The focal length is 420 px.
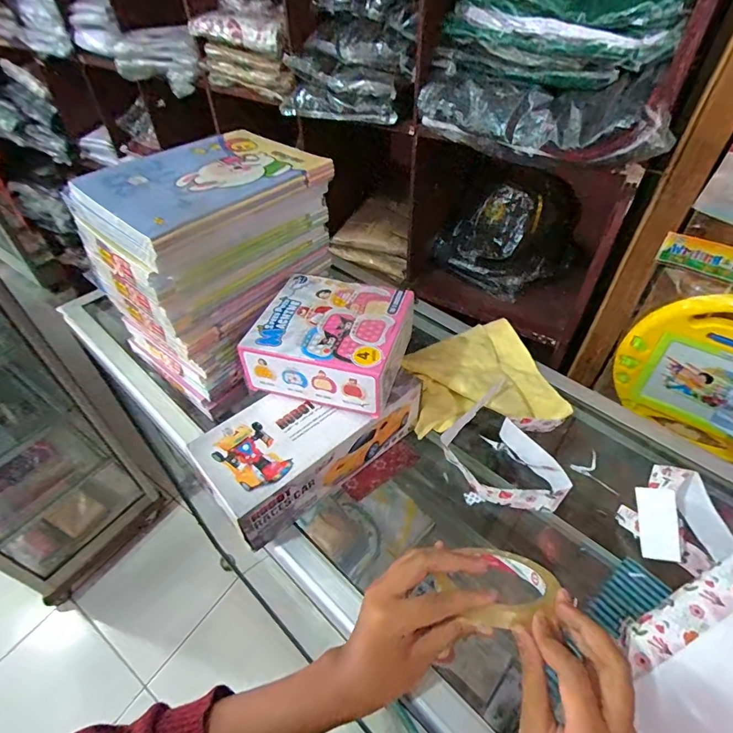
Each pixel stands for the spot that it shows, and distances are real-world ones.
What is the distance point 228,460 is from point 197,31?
0.913m

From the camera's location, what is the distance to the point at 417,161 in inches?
29.63

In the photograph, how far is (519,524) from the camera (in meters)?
1.217

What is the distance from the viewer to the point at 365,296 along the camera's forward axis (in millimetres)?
444

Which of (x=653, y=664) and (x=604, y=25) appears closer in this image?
(x=653, y=664)

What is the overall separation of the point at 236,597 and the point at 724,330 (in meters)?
1.393

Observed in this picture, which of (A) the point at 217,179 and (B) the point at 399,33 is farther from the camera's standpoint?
(B) the point at 399,33

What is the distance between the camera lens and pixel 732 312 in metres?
0.570

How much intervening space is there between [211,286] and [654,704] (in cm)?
48.4

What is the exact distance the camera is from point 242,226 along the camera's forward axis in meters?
0.407

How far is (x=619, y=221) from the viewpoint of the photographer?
23.79 inches

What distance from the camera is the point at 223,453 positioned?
38.1cm

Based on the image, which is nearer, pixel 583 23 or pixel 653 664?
pixel 653 664

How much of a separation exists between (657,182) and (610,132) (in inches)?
4.20

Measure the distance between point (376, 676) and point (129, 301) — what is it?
41.1cm

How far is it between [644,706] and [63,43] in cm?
172.1

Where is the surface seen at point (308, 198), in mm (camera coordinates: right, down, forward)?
(-62, -179, 454)

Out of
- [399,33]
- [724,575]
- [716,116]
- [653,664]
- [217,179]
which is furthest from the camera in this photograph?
[399,33]

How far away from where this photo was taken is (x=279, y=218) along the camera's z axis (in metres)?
0.435

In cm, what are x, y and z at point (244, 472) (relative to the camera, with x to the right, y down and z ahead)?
(-10.6, 9.2, 36.9)

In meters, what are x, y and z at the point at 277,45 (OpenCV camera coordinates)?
(-0.159, -0.571, 0.756)

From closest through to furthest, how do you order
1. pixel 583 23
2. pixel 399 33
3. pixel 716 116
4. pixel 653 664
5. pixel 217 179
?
pixel 653 664
pixel 217 179
pixel 716 116
pixel 583 23
pixel 399 33

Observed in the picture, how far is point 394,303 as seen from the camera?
435 millimetres
